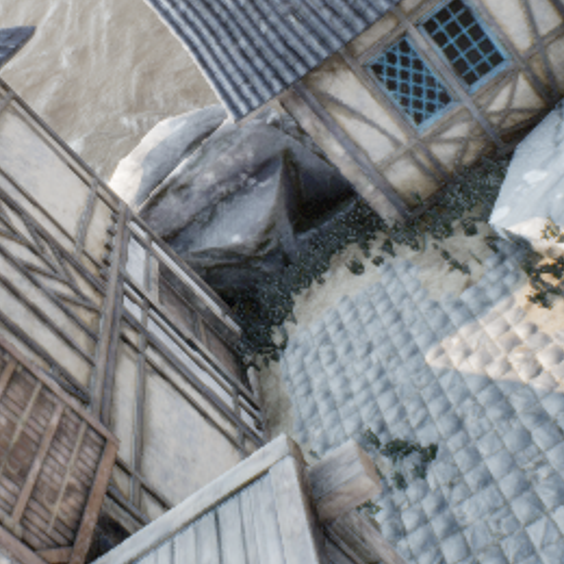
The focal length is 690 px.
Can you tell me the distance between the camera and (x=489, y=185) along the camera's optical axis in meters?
10.3

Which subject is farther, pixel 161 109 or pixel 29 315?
pixel 161 109

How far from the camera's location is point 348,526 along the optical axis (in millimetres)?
4474

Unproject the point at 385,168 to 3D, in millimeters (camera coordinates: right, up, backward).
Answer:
(1437, 1717, -10412)

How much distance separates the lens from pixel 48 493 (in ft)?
16.1

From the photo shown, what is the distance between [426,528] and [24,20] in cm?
5614

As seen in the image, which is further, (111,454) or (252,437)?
(252,437)

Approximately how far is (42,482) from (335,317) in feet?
20.5

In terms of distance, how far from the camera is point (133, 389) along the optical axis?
7.35 meters

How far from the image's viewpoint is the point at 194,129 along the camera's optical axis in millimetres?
13116

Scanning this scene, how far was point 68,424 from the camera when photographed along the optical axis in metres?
5.31

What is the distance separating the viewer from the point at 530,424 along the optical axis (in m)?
7.58

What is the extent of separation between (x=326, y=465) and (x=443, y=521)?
344 centimetres

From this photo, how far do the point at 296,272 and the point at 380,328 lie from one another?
8.16 ft

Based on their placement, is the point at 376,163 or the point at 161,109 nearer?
the point at 376,163

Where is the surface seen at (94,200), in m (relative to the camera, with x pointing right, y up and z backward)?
(-2.64, 1.14, -9.42)

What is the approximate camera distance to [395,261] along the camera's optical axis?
10.6 meters

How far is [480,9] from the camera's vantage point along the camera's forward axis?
371 inches

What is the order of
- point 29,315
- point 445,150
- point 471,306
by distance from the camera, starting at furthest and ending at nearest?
point 445,150
point 471,306
point 29,315

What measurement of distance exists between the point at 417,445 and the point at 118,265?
12.9ft

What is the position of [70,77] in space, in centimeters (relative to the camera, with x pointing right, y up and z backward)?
(-1403, 1357, -4303)

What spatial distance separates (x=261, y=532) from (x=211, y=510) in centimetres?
48

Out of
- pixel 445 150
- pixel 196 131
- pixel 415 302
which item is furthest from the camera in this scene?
pixel 196 131
